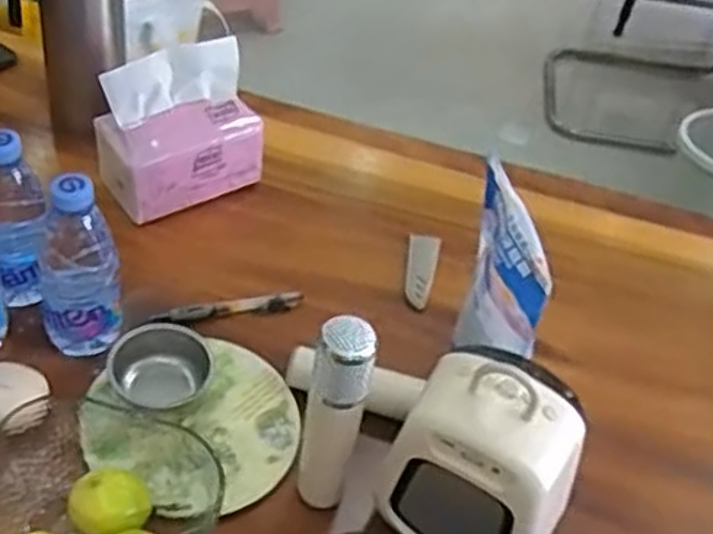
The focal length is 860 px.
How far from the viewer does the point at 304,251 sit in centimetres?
83.2

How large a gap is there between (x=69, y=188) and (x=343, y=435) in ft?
0.89

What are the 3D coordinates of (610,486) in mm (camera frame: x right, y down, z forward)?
(177, 157, 680)

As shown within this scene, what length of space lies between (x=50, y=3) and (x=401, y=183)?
1.378ft

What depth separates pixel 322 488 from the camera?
2.097 feet

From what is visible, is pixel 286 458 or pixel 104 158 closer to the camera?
pixel 286 458

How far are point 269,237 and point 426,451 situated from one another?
1.114 ft

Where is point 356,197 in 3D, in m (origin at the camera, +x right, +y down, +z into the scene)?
(-0.004, -0.074, 0.917)

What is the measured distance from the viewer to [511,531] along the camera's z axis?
21.85 inches

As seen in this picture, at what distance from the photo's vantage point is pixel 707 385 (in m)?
0.79

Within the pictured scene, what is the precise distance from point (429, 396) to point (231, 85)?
16.13 inches

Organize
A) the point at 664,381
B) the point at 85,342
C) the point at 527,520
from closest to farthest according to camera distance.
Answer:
the point at 527,520, the point at 85,342, the point at 664,381

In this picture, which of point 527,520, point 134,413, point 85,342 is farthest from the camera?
point 85,342

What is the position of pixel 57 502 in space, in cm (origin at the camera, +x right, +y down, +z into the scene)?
(-21.3, 16.8, 59.8)

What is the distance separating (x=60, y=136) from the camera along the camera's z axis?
97.0 centimetres

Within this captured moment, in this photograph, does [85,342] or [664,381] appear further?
[664,381]

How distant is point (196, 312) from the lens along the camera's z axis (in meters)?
0.75

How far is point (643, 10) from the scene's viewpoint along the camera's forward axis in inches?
108.23

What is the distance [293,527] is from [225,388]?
0.13 metres

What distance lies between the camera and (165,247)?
82.1 cm

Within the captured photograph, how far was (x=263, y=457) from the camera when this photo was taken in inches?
25.87

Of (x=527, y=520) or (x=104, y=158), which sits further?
(x=104, y=158)

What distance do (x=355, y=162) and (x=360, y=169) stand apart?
0.01 meters
